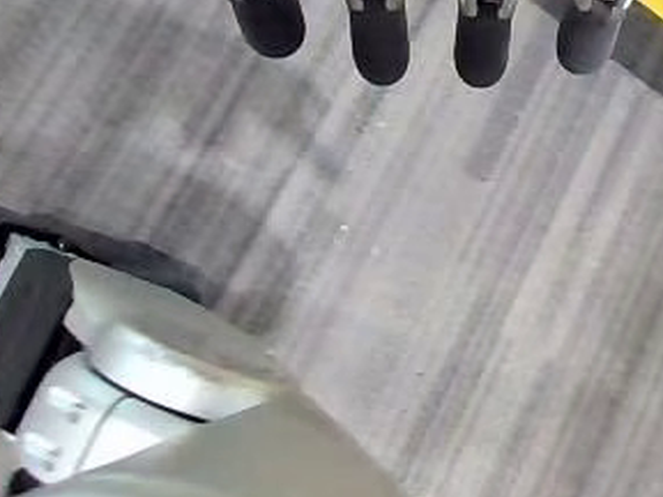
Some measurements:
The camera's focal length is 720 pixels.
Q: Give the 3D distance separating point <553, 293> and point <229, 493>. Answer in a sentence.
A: Measured in 3D, the distance from point <553, 293> to point <229, 493> is 0.536 meters.
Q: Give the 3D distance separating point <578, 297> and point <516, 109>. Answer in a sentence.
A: Measured in 3D, the distance from point <578, 297> to point <516, 109> is 0.194 meters.
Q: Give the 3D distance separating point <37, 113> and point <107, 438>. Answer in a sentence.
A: Measured in 3D, the distance from point <37, 113> to point <107, 438> is 0.372 meters.
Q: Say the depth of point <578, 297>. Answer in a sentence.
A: From the lens, point <578, 297> is about 0.676 meters away.
